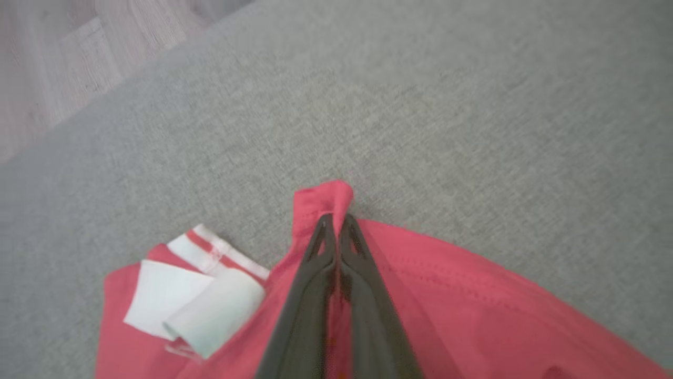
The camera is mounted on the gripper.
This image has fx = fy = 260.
Can you tell how far the white cuff located at (195,302) is from the camera? I need it in cm.

Around 9.8 centimeters.

In the real world, how wide is the white cuff located at (195,302)? I need it in cm.

Around 2.1 centimeters.

